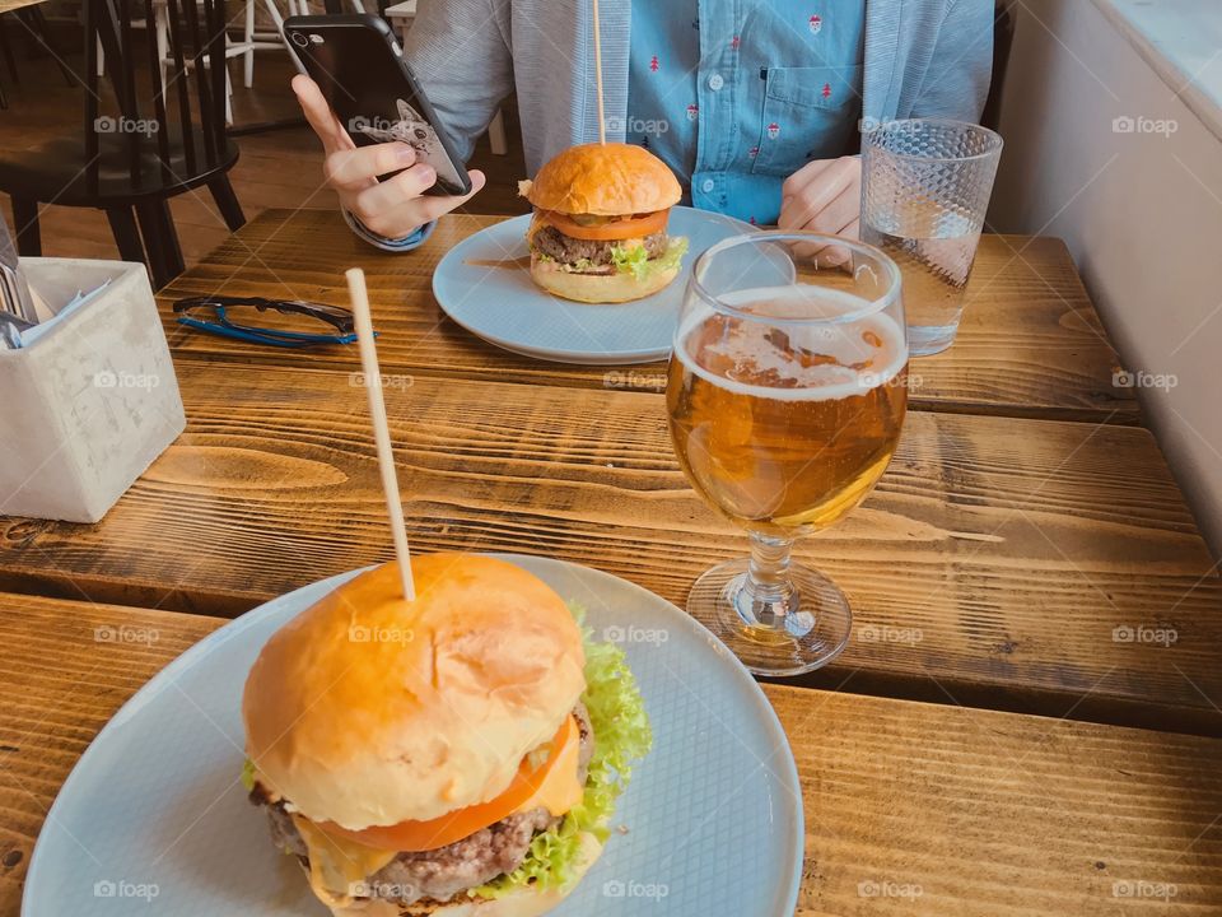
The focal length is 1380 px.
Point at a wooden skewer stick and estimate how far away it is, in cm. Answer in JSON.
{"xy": [379, 423], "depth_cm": 42.4}
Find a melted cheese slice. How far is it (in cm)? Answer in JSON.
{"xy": [369, 861], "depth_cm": 45.5}
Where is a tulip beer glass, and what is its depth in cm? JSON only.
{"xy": [786, 423], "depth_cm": 51.2}
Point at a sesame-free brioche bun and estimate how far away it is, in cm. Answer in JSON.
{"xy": [413, 690], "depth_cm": 44.0}
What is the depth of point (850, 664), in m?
0.549
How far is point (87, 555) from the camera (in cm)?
61.6
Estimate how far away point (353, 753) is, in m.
0.433
